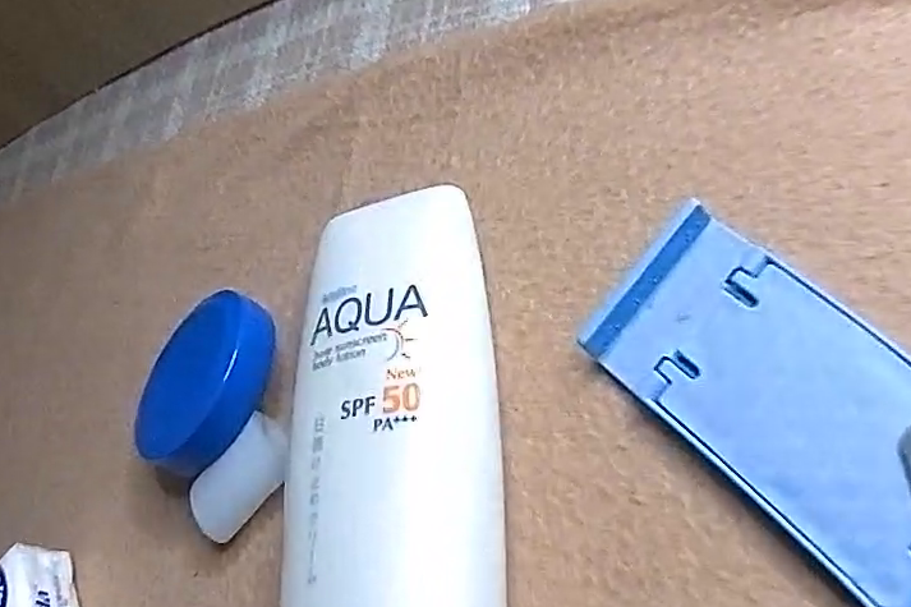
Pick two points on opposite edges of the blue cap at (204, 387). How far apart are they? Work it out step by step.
Physical size ≈ 4.6 cm
Opposite edges: (165, 467), (249, 298)
Size in pixels = √((249 - 165)² + (467 - 298)²) = 189 px
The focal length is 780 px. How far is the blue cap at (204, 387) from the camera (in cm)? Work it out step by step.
Depth = focal length × physical size / size in pixels = 780 × 4.6 / 189 = 19.0 cm
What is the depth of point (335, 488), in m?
0.141
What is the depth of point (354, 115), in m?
0.204
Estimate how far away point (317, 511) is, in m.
0.142
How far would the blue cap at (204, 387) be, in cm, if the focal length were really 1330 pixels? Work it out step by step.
Depth = focal length × physical size / size in pixels = 1330 × 4.6 / 189 = 32.4 cm
